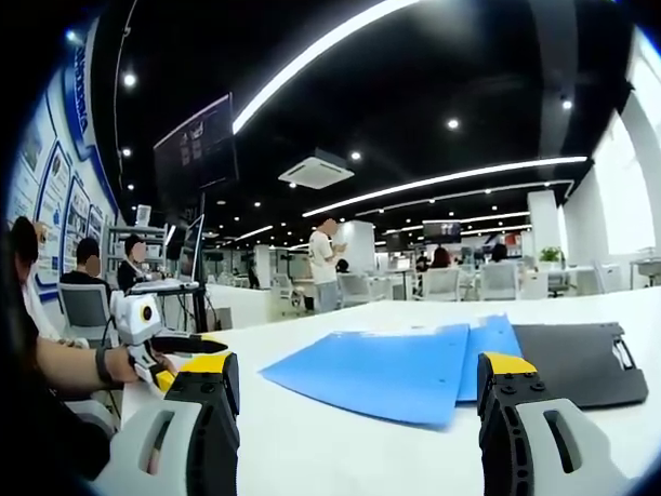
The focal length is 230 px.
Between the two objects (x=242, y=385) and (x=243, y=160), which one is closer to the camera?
(x=242, y=385)

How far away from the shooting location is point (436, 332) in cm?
35.7

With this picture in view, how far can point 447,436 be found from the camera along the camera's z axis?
14.8 cm

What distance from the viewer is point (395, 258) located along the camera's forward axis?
403.2 centimetres

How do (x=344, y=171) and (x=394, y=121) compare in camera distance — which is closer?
(x=394, y=121)

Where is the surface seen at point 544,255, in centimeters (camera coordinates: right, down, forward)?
(327.7, 8.8, 237.6)

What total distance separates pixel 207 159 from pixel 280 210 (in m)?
4.525

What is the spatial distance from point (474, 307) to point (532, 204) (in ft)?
18.773

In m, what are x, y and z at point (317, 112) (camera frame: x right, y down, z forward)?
(-0.200, -1.680, 2.496)

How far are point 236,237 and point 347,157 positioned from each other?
3.178 metres

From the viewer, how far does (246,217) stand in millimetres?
5193

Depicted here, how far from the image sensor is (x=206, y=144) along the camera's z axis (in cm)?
72.6

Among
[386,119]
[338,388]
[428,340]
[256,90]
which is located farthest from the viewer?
[386,119]

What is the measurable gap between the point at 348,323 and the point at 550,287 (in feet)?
10.505

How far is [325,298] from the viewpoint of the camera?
8.609 feet

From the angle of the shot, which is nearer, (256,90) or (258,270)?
(256,90)

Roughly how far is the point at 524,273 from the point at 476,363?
2.960 meters

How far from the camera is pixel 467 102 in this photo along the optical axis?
2.010 m

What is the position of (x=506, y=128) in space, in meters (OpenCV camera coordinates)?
(2.516, -1.823, 2.269)

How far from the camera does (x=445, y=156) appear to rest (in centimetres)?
334.1

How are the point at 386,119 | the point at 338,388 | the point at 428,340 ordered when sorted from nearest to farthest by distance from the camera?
the point at 338,388 → the point at 428,340 → the point at 386,119

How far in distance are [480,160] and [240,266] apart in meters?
5.495

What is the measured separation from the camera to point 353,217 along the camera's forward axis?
211.16 inches
